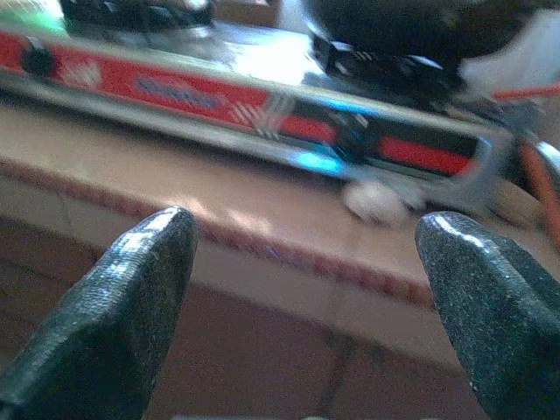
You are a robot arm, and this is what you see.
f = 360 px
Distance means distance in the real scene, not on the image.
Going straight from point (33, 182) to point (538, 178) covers 50 centimetres.
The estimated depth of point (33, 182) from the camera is 33 centimetres.
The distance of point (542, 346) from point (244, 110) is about 32 centimetres.
